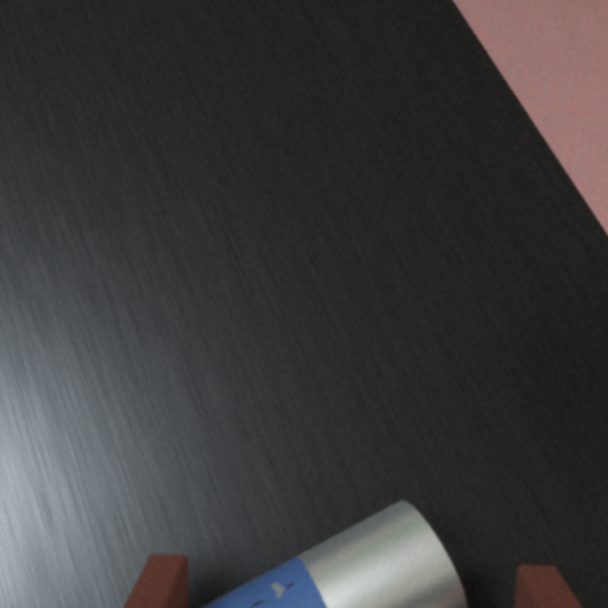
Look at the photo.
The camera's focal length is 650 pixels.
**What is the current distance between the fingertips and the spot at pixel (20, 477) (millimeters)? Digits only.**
102

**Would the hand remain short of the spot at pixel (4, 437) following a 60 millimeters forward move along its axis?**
Nope

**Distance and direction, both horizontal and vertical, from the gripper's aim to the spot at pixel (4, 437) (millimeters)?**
left by 102, up by 35

